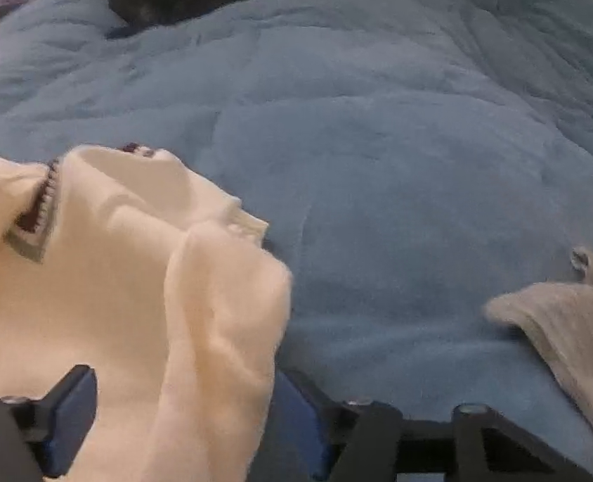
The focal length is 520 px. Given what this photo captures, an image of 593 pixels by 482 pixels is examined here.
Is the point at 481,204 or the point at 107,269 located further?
the point at 481,204

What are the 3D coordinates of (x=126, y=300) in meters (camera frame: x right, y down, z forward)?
(-0.069, 0.024, 0.202)

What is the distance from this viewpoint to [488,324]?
0.232m

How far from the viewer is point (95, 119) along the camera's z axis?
0.490 metres

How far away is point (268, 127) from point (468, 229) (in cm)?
19.9

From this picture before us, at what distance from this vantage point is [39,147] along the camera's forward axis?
445mm

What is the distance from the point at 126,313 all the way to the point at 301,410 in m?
0.124

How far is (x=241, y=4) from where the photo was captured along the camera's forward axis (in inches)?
34.13

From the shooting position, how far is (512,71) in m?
0.769

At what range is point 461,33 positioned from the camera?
807 mm

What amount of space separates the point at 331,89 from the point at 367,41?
17.8 centimetres

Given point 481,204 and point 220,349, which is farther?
point 481,204

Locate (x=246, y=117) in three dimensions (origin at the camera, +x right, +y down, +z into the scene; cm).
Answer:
(-4.1, -10.8, 44.4)

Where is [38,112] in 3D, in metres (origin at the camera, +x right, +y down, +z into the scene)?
(-0.290, -0.150, 0.528)

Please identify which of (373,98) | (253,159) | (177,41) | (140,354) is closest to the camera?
(140,354)

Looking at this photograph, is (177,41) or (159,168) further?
(177,41)

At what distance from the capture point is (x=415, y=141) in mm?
361

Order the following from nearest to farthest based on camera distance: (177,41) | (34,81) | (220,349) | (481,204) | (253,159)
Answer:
(220,349) → (481,204) → (253,159) → (34,81) → (177,41)

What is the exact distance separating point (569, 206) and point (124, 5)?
95.4 centimetres

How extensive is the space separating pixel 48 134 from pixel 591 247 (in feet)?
1.566

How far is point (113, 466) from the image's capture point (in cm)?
17.6

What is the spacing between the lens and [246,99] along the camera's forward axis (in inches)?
18.96

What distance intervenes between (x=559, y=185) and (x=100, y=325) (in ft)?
0.972
